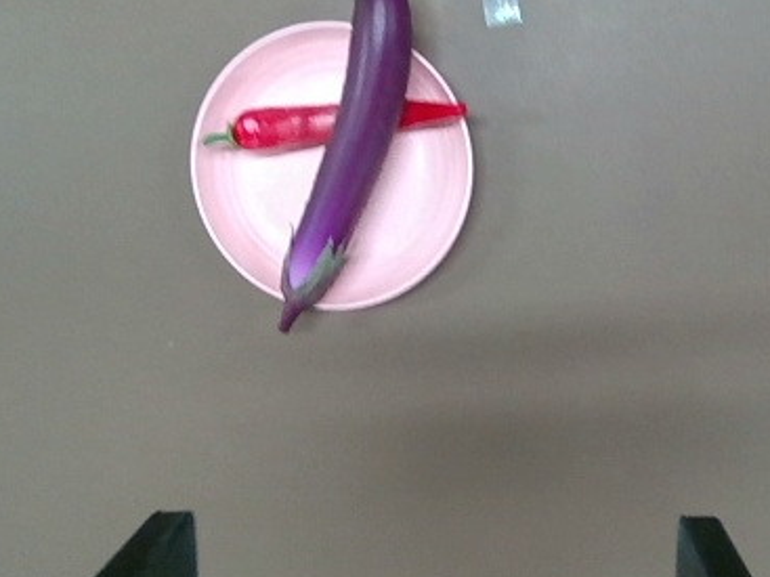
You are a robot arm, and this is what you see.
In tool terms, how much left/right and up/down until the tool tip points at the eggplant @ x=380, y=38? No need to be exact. Left by 59mm / up by 148mm
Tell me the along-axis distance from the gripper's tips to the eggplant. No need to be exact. Approx. 357mm
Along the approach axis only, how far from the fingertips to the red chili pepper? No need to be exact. Approx. 394mm
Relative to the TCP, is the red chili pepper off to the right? No
